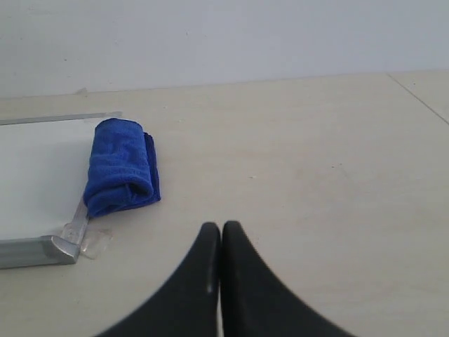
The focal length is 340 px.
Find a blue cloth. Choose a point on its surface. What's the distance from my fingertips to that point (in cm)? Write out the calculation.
Where the fingertips would meet: pixel (228, 251), depth: about 12.0 cm
Blue cloth: pixel (122, 175), depth: about 38.4 cm
Ahead = object depth - fingertip depth = 38.4 - 12.0 = 26.4 cm
Right of the fingertips: about -11.4 cm
Down from the fingertips: about -0.9 cm
Straight-line distance = sqrt(ahead^2 + right^2 + down^2) = sqrt(26.4^2 + (-11.4)^2 + (-0.9)^2) = 28.8 cm
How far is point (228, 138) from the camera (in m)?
0.519
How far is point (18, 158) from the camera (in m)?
0.493
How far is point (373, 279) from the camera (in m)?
0.312
